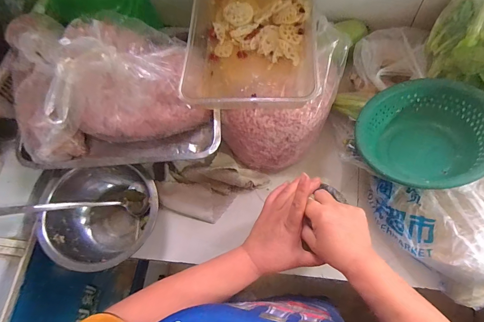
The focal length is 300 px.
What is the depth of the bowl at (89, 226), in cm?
59.5
